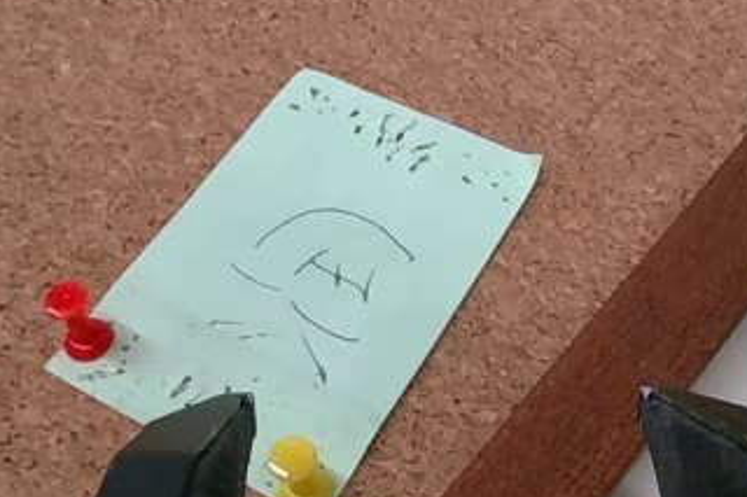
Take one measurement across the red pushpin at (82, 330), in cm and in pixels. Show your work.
Actual span ≈ 1.4 cm
Edge pixels: (52, 285), (100, 357)
Span in the image = √((100 - 52)² + (357 - 285)²) = 87 px
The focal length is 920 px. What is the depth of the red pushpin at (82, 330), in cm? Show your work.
Depth = focal length · actual span / span in the image = 920 · 1.4 / 87 = 14.8 cm
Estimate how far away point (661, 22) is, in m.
0.181
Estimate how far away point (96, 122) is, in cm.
16.8
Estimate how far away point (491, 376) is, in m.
0.141
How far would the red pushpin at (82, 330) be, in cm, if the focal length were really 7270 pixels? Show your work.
Depth = focal length · actual span / span in the image = 7270 · 1.4 / 87 = 117.0 cm
